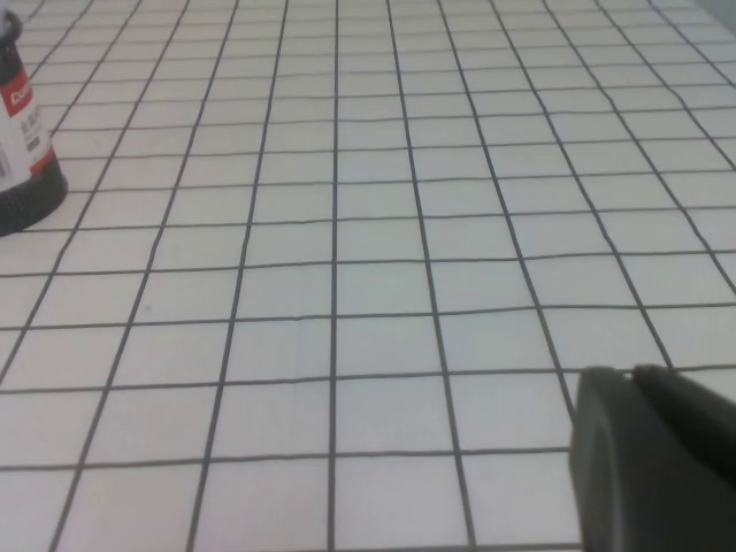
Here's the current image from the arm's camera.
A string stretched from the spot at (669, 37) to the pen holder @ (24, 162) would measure 50.1 cm.
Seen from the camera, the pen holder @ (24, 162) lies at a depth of 37.7 cm.
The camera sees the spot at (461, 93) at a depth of 50.8 cm.
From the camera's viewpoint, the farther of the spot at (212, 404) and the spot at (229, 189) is the spot at (229, 189).
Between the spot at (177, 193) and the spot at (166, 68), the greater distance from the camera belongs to the spot at (166, 68).
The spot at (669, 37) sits 58.0 cm from the camera.
